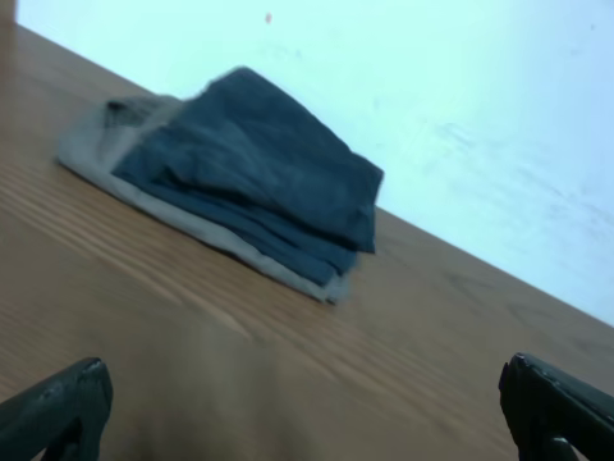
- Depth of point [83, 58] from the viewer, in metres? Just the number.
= 0.599
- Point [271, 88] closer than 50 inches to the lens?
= Yep
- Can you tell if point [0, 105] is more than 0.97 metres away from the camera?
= Nope
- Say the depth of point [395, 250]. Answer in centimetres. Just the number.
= 53.5
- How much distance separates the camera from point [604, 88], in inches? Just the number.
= 19.3
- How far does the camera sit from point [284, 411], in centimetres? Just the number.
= 28.2
